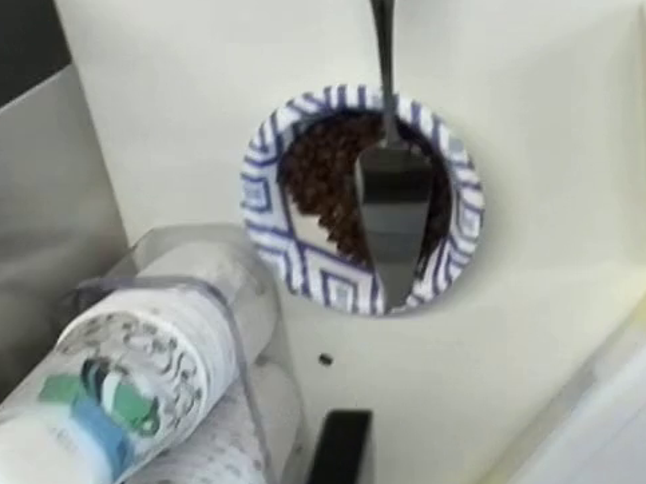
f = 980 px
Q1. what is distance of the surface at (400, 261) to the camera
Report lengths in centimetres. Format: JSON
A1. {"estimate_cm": 66.3}

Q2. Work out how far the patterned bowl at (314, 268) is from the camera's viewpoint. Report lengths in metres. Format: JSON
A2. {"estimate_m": 0.698}

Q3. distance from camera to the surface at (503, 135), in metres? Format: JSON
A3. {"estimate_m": 0.650}

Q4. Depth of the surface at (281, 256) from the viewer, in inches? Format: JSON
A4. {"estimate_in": 27.6}

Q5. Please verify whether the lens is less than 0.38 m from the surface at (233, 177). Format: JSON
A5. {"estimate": false}

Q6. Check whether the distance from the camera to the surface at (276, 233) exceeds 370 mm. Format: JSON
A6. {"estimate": true}

